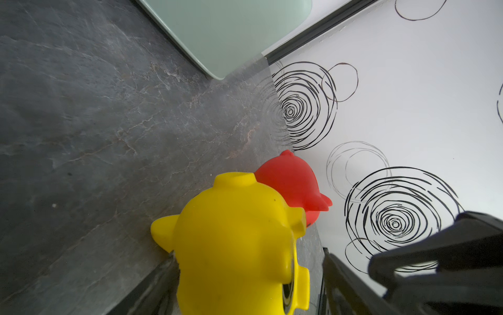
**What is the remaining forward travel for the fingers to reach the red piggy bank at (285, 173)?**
0.156 m

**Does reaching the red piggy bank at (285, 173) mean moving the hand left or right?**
right

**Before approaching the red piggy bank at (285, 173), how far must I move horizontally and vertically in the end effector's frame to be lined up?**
right: 0.052 m, down: 0.044 m

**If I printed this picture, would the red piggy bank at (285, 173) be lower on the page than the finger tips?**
no

